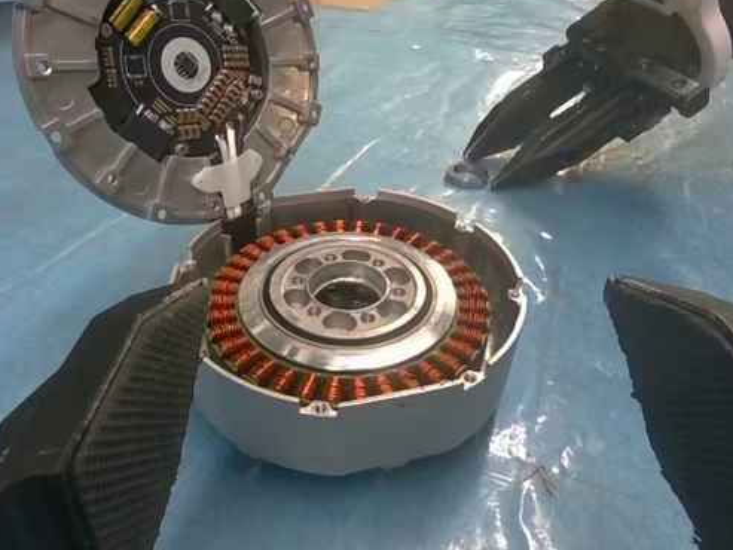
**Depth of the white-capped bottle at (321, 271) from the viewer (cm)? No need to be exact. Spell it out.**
White-capped bottle not visible

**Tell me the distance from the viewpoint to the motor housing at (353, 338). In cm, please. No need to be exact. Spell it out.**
Fifteen centimetres

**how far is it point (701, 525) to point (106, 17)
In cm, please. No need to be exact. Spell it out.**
Seventeen centimetres

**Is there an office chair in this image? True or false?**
False

